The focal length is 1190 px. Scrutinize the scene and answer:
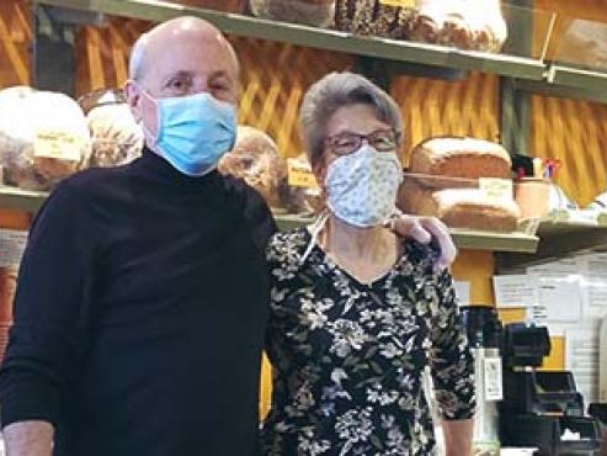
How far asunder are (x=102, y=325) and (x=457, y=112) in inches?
78.4

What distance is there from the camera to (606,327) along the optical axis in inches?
148

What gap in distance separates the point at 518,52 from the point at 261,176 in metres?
0.95

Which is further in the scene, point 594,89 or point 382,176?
point 594,89

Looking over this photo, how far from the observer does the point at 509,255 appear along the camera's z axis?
3.65 metres

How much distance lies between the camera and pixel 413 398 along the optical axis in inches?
84.8

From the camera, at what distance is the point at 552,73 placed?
3432mm

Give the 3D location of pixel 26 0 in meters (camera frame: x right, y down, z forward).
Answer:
(-0.68, -0.56, 2.93)

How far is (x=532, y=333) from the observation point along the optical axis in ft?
10.8

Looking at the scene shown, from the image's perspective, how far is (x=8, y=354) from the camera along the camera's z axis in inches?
72.4

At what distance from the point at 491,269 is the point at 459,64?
0.75 m

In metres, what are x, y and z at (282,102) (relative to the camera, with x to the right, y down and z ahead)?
(-0.06, -0.35, 3.36)

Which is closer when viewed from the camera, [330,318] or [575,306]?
[330,318]

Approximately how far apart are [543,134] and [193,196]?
2.00 m

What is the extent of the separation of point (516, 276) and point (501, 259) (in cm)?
7

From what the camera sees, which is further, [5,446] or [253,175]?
[253,175]

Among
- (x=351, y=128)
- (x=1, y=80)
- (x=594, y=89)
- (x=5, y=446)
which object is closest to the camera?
(x=5, y=446)

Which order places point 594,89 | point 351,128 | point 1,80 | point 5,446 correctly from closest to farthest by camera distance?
point 5,446 → point 351,128 → point 1,80 → point 594,89

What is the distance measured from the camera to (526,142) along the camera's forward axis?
3.73 m

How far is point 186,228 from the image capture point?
1999 mm

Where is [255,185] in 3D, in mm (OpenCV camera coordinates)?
(-114, -101, 2834)

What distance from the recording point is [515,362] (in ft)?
10.9

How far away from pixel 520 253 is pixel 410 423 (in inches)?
61.4
